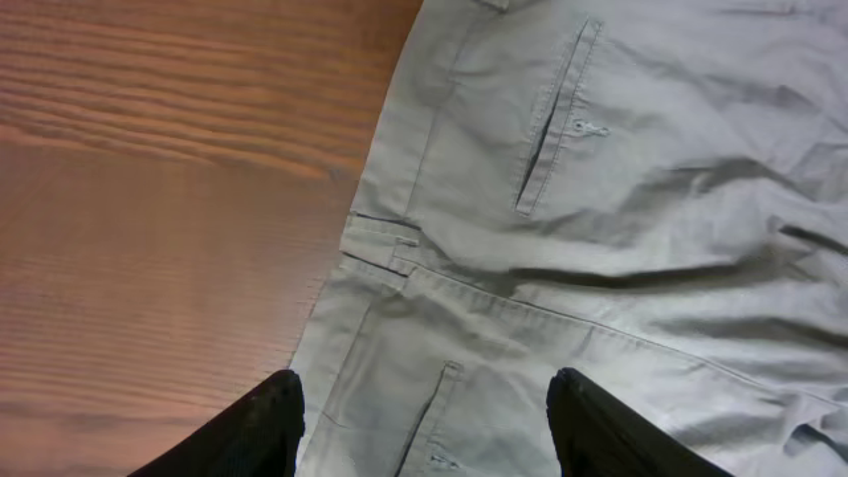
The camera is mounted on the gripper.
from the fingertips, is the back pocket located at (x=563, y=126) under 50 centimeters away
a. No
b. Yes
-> b.
